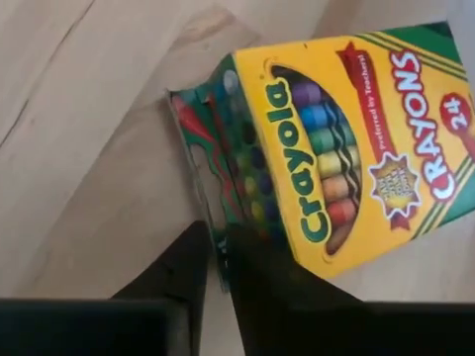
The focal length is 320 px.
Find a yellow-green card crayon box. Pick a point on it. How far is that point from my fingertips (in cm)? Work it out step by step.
Where the fingertips would meet: at (221, 234), depth ≈ 10.9 cm
Yellow-green card crayon box: at (338, 119), depth ≈ 9.1 cm
Ahead = object depth - fingertip depth = 9.1 - 10.9 = -1.8 cm
Right of the fingertips ≈ 3.2 cm
Down from the fingertips ≈ -3.6 cm
Straight-line distance = √(ahead² + right² + down²) = √((-1.8)² + 3.2² + (-3.6)²) = 5.1 cm
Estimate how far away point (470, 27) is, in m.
0.160
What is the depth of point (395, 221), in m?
0.094
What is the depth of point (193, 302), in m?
0.064
